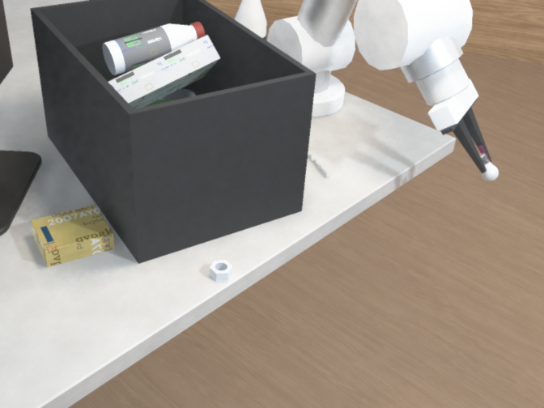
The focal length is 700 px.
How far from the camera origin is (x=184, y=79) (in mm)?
1055

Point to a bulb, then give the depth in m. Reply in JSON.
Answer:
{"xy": [490, 169], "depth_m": 1.005}

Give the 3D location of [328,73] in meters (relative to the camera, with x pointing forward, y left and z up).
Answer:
(1.287, -0.103, 0.239)

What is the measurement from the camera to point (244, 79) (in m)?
1.066

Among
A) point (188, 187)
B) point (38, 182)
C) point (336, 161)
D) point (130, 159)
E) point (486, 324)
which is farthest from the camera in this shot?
point (486, 324)

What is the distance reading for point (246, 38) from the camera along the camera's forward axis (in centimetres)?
102.7

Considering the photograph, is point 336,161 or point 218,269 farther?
point 336,161

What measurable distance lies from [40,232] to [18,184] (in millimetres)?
155

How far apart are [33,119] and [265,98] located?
1.722ft

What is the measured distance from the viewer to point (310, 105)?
941 millimetres

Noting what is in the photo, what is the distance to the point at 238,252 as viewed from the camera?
3.124ft

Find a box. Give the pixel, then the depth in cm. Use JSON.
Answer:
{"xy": [167, 73], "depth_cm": 101.2}

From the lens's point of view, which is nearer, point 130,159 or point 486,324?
point 130,159

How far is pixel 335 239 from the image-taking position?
2057mm

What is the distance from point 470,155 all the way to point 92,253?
0.536 meters

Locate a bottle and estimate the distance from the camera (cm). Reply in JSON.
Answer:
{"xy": [148, 45], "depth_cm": 102.7}

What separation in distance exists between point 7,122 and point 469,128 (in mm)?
766

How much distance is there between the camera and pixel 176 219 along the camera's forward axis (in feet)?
3.005

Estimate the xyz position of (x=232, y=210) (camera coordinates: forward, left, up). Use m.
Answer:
(0.963, 0.054, -0.008)

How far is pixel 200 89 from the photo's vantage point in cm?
120.7
